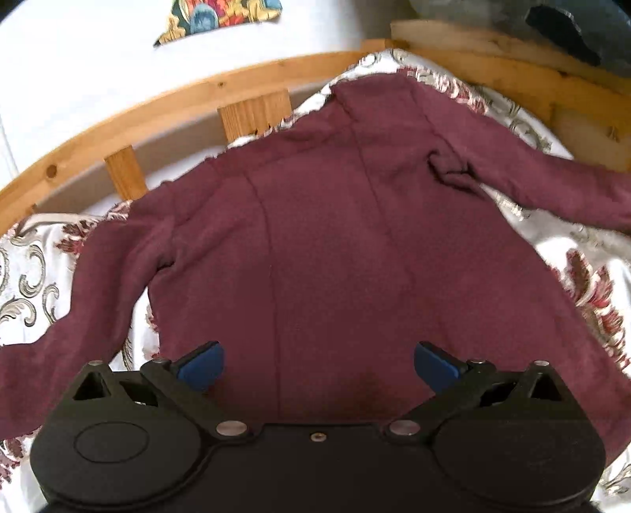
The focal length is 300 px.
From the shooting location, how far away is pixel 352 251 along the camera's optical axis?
254 millimetres

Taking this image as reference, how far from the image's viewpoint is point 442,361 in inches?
4.26

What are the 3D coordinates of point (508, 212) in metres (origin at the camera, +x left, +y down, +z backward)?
(-0.197, -0.063, -0.257)

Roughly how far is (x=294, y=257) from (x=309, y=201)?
66mm

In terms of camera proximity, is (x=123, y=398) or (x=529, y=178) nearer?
(x=123, y=398)

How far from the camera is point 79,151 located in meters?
0.285

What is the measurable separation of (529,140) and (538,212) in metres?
0.140

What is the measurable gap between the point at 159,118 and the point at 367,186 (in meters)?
0.307

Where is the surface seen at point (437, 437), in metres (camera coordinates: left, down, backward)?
(-0.026, 0.035, -0.053)

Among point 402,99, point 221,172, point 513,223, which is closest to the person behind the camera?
point 513,223

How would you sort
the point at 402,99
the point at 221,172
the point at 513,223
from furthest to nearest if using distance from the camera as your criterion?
the point at 221,172 > the point at 402,99 > the point at 513,223

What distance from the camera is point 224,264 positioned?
25.2 centimetres

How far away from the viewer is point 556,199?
25.2 cm

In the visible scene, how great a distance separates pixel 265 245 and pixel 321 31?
0.473 meters

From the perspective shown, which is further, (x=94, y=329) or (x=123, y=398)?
(x=94, y=329)

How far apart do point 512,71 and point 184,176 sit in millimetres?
513

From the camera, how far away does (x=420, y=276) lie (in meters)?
0.231

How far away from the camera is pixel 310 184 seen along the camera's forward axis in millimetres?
299

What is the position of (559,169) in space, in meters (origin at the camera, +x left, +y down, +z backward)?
(-0.310, -0.134, -0.270)

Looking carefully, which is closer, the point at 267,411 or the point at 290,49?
the point at 267,411

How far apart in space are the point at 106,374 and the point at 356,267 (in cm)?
20.3

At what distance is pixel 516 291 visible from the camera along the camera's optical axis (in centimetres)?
20.1

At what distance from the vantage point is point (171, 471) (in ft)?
0.136
